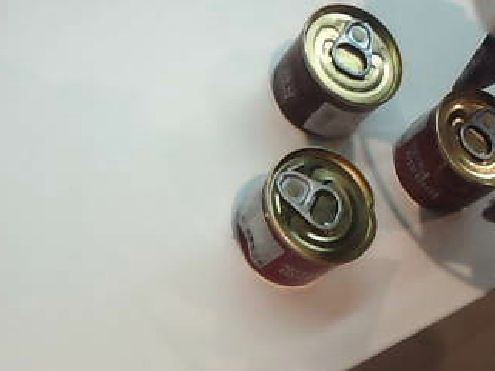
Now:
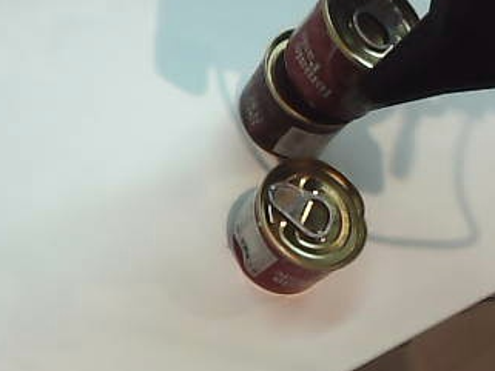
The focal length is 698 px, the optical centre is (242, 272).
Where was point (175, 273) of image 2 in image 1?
[178, 263]
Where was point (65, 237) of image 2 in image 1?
[65, 225]
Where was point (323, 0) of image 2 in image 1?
moved
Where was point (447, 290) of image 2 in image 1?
[455, 283]
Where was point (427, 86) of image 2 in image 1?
moved
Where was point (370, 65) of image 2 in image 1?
moved
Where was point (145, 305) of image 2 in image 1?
[147, 296]
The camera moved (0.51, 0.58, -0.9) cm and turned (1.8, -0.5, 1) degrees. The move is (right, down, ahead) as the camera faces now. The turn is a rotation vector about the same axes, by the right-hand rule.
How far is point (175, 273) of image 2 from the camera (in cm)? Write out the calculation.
Same point in image 1: (178, 263)
Lens distortion: small
With the camera's turn undone = (178, 263) rotated by (-1.8, 0.5, -1) degrees = (184, 286)
Shift in y = 286 - 273 = 13 px
Pixels from centre = 286 - 272 = 14 px
Depth = (focal length * move down - pixels from centre * move ahead) / shift = (698 * 0.58 - 14 * (-0.9)) / 13 = (404.84 - (-12.6)) / 13 = 417.44 / 13 = 32.1 cm
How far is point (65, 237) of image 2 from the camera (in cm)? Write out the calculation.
Same point in image 1: (65, 225)
Lens distortion: small
With the camera's turn undone = (65, 225) rotated by (-1.8, 0.5, -1) degrees = (71, 250)
Shift in y = 250 - 237 = 13 px
Pixels from centre = 250 - 272 = -22 px
Depth = (focal length * move down - pixels from centre * move ahead) / shift = (698 * 0.58 - (-22) * (-0.9)) / 13 = (404.84 - 19.8) / 13 = 385.04 / 13 = 29.6 cm
